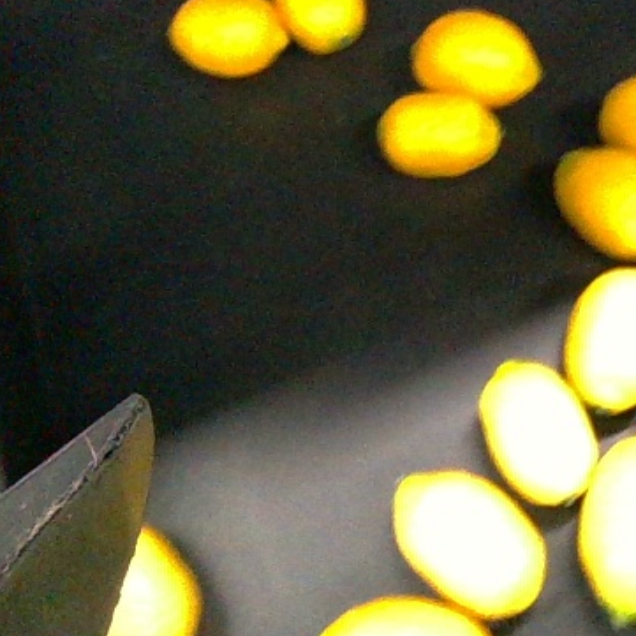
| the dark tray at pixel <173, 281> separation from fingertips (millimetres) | 410 |
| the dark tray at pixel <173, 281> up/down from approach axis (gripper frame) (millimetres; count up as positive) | -178 |
